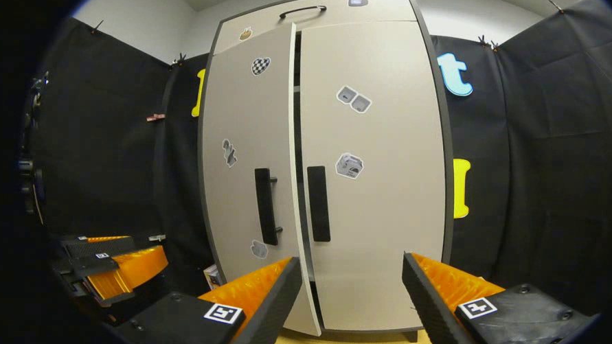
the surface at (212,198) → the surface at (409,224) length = 39.8 centimetres
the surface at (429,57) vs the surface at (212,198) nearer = the surface at (429,57)
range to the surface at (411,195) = 34.0 centimetres
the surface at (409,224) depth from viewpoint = 34.2 centimetres
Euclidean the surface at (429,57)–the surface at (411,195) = 30.5 centimetres
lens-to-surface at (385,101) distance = 34.4 centimetres
